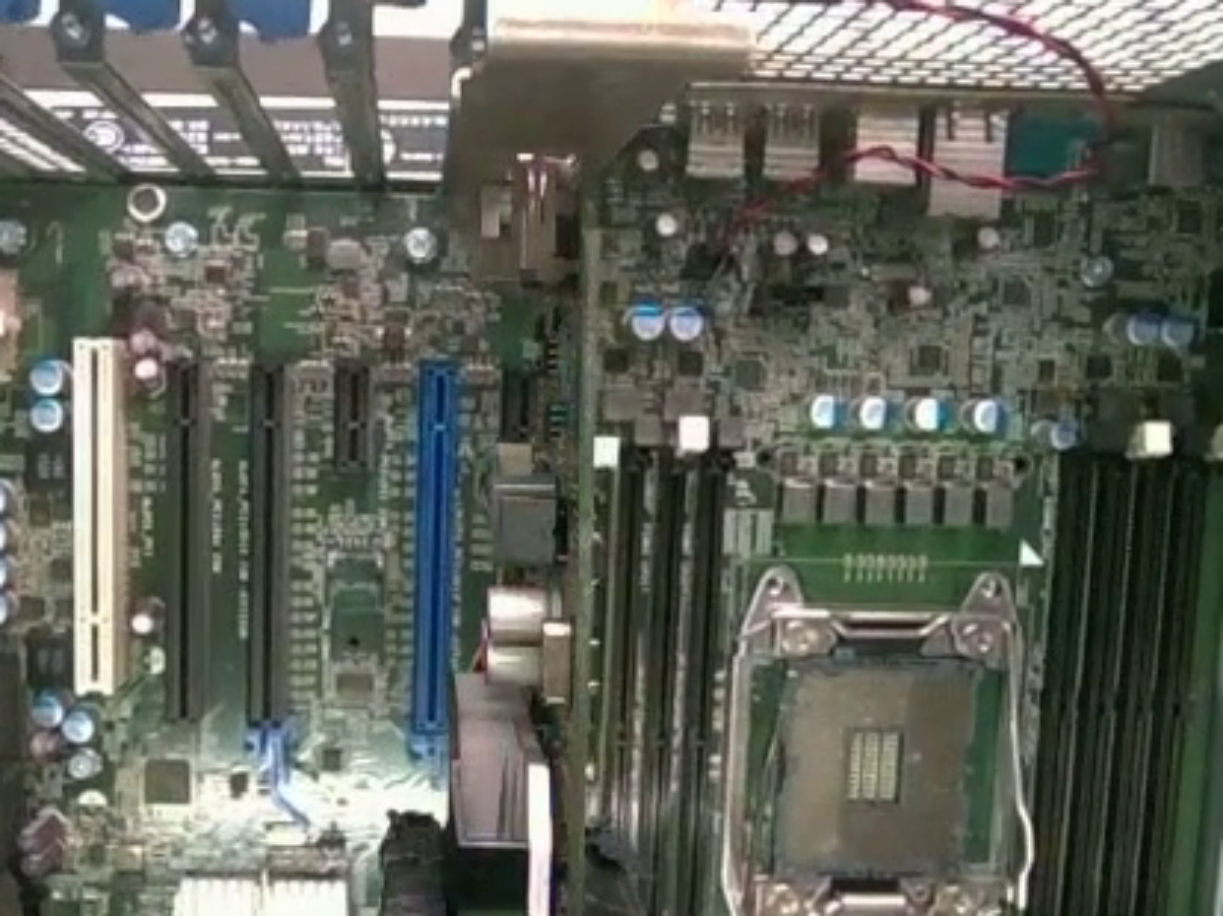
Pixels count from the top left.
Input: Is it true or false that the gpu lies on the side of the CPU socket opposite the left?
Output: False
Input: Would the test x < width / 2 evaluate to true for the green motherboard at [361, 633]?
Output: Yes
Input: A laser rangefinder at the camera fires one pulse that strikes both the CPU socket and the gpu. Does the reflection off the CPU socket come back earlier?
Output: No
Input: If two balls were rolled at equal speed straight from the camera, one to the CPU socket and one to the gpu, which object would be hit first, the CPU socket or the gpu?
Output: The gpu
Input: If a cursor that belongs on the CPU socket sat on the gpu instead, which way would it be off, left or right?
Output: Left
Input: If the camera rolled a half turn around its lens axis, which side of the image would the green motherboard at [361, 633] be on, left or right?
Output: Right
